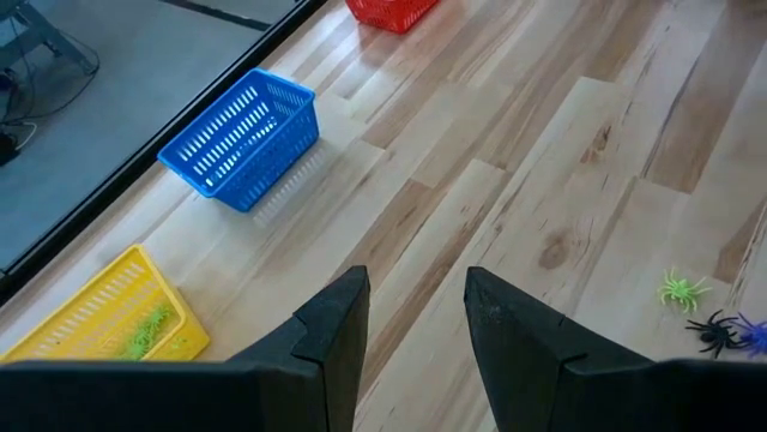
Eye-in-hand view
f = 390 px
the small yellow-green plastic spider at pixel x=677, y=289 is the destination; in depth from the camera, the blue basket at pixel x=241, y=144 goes closer
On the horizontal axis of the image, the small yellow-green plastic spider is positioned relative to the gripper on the right.
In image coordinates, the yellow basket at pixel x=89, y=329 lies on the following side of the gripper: left.
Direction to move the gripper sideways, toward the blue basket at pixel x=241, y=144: left.
